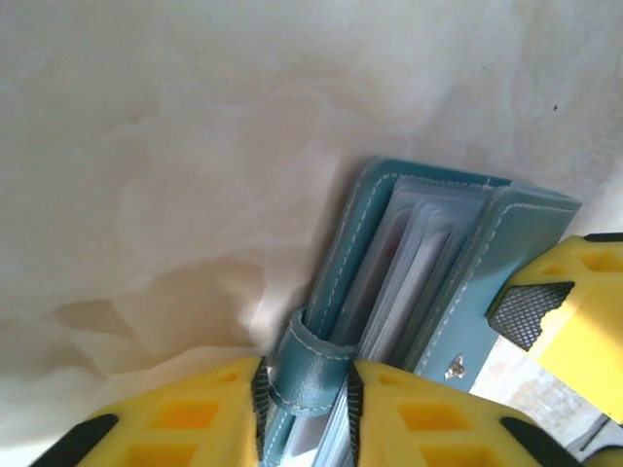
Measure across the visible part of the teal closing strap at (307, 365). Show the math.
Real size ≈ 1.7 cm
Endpoints: (277, 353), (342, 379)
Size in the image = √((342 - 277)² + (379 - 353)²) = 70 px
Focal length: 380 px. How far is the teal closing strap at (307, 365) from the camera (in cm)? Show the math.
Depth = focal length × real size / size in the image = 380 × 1.7 / 70 = 9.2 cm
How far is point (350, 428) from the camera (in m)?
0.087
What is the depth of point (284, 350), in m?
0.092
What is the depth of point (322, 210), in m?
0.084
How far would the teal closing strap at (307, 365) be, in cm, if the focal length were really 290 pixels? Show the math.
Depth = focal length × real size / size in the image = 290 × 1.7 / 70 = 7.0 cm
